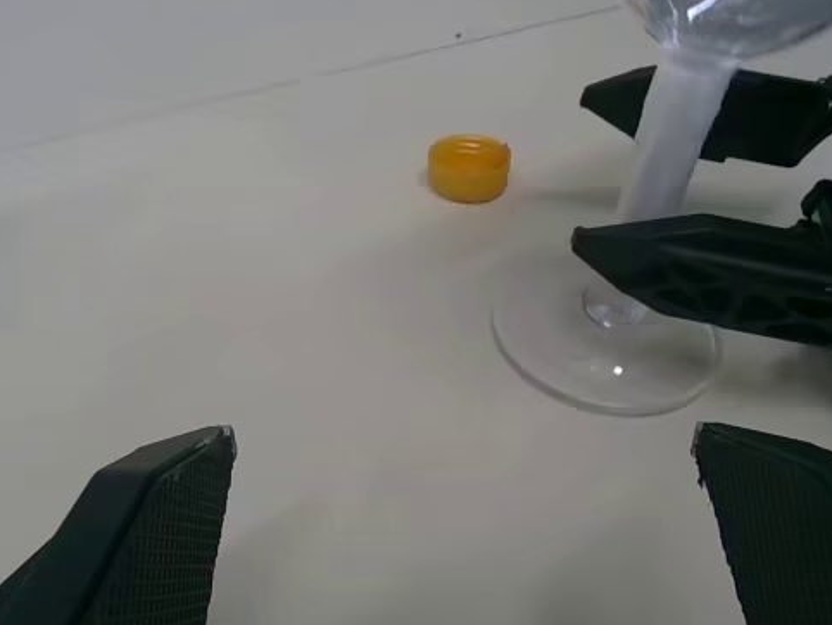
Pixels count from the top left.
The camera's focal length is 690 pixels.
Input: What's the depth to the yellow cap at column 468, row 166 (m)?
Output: ~0.249 metres
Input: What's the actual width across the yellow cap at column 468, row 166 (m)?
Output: ~0.029 metres
